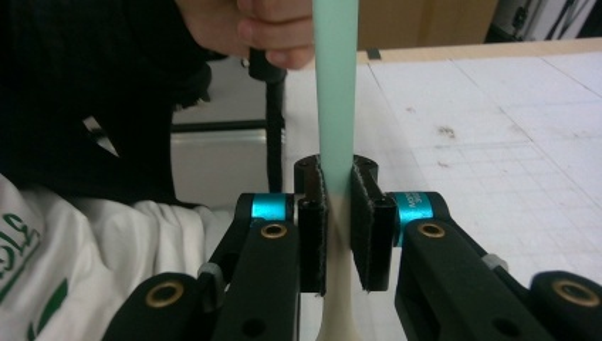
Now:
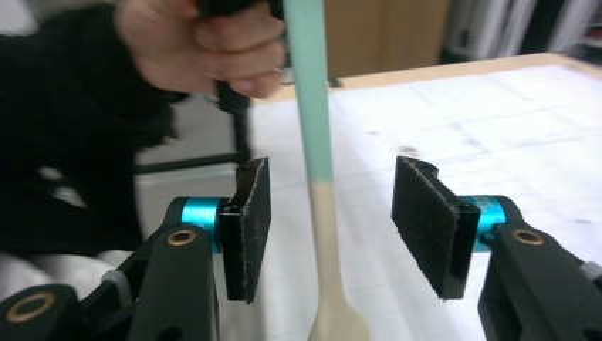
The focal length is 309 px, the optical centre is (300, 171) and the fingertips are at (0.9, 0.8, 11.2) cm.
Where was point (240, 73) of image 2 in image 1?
[275, 44]
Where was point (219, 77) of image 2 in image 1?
[254, 45]
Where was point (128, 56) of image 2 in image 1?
[178, 10]
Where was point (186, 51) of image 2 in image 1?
[228, 12]
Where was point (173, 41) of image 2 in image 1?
[218, 2]
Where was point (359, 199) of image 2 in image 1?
[389, 176]
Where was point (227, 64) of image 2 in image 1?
[264, 34]
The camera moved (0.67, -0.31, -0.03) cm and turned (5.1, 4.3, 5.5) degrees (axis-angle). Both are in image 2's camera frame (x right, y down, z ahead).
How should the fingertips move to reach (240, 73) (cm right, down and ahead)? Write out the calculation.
In image 1: (275, 44)
Lens distortion: small
Without the rotation = (275, 44) rotated by (-5.1, -4.3, -5.5) degrees = (242, 78)
Shift in y = 78 - 73 = 5 px, too small to triangulate
Depth by eye ≈ 19.2 cm
Right of the camera = (x - centre x) * depth / focal length = (240 - 300) * 19.2 / 309 = -3.7 cm
Down from the camera = (y - centre y) * depth / focal length = (73 - 171) * 19.2 / 309 = -6.1 cm
From the fingertips = (right, down, depth) - fingertips = (-3.7, -6.1, 19.2) - (0.9, 0.8, 11.2) = (-4.6, -6.9, 8.0) cm
Between the fingers? no
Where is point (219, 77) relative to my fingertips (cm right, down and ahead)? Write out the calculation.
In image 1: (254, 45)
Lens distortion: small
Without the rotation = (254, 45) rotated by (-5.1, -4.3, -5.5) degrees = (221, 80)
Shift in y = 80 - 77 = 3 px, too small to triangulate
Depth by eye ≈ 20.1 cm
Right of the camera = (x - centre x) * depth / focal length = (219 - 300) * 20.1 / 309 = -5.3 cm
Down from the camera = (y - centre y) * depth / focal length = (77 - 171) * 20.1 / 309 = -6.1 cm
From the fingertips = (right, down, depth) - fingertips = (-5.3, -6.1, 20.1) - (0.9, 0.8, 11.2) = (-6.2, -6.9, 8.9) cm
Between the fingers? no
